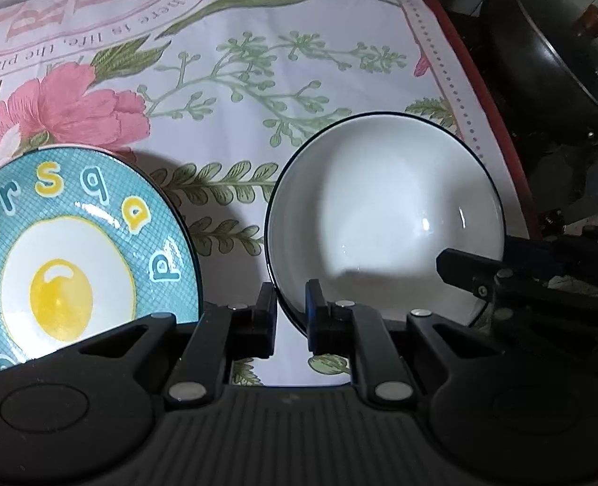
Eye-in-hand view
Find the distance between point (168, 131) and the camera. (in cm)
25.5 cm

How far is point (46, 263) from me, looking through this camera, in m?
0.195 m

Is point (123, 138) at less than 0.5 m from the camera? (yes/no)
yes

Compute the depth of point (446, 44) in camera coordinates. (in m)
0.347 m

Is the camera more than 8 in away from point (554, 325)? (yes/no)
no

